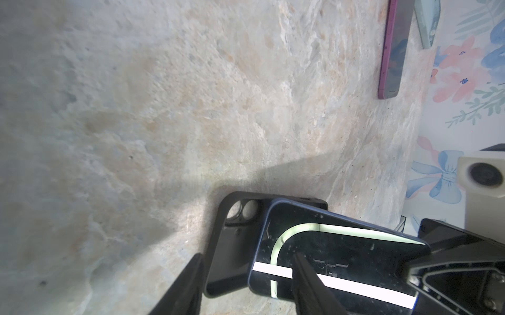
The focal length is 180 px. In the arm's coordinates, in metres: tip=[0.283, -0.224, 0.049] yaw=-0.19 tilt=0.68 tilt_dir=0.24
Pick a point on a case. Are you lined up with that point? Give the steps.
Case: at (232, 245)
Going straight down, the gripper lands at: (216, 232)
Error right in the picture ≈ 0.015 m
Error up in the picture ≈ -0.018 m
Picture right, in the arm's axes = (cos(yaw), sin(yaw)) = (cos(-0.19), sin(-0.19)) = (0.982, -0.189)
Picture up, in the arm's axes = (-sin(yaw), cos(yaw)) = (0.189, 0.982)
Move = error right * picture right + error up * picture up = 0.015 * (0.982, -0.189) + (-0.018) * (0.189, 0.982) = (0.011, -0.021) m
Goal = tip + move = (0.283, -0.224) + (0.011, -0.021) = (0.294, -0.245) m
Length of the move = sqrt(0.011^2 + (-0.021)^2) = 0.024 m
Lined up (within 0.02 m)? 0.024 >= 0.02, so no
